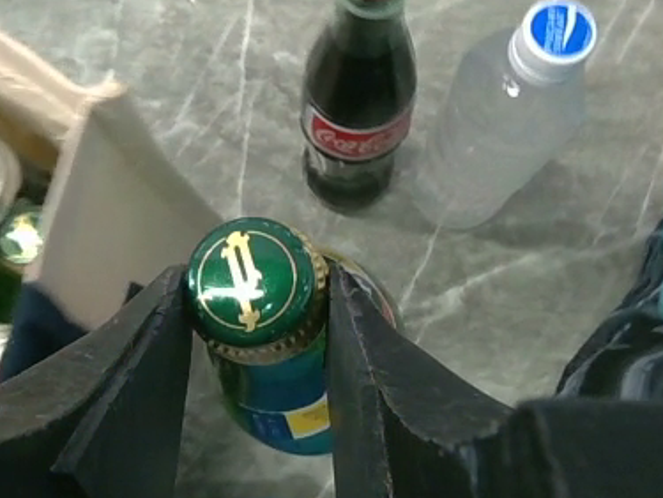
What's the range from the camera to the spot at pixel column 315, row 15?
0.507 m.

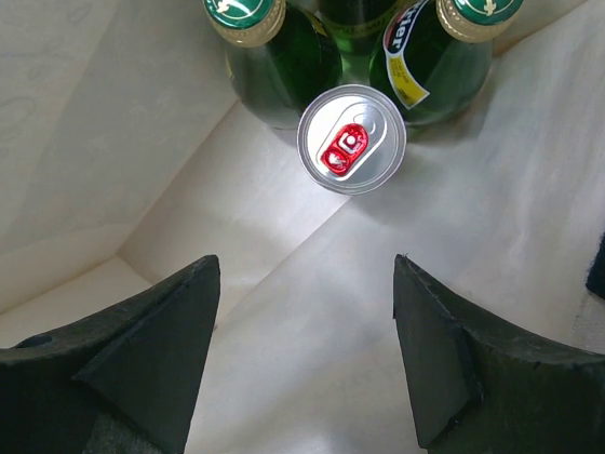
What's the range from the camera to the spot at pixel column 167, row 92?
0.254 m.

